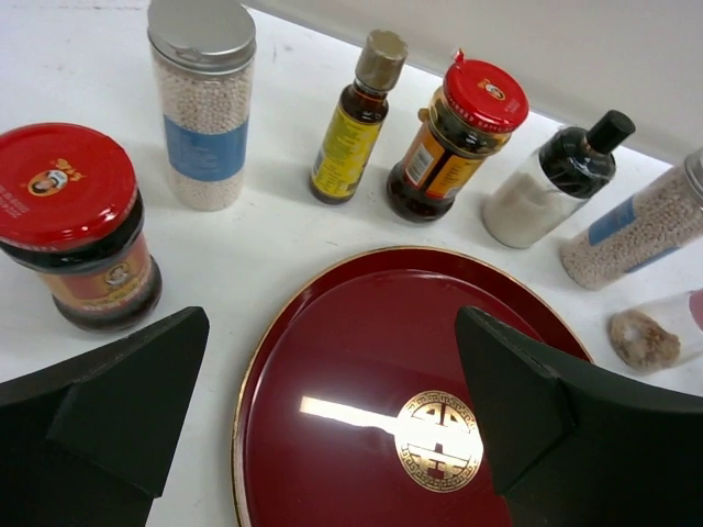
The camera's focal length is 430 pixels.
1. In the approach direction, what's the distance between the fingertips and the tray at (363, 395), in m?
That'd be 0.047 m.
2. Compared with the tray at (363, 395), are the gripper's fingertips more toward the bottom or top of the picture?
The gripper's fingertips are closer to the top edge than the tray at (363, 395).
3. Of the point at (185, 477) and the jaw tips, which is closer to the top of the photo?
The jaw tips are nearer the top of the photo than the point at (185, 477).
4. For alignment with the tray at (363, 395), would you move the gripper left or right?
That's right.
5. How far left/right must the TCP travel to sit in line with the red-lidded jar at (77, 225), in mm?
Something like 110 mm to the left.
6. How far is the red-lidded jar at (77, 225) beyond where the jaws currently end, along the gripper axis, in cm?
The red-lidded jar at (77, 225): 4.8 cm.
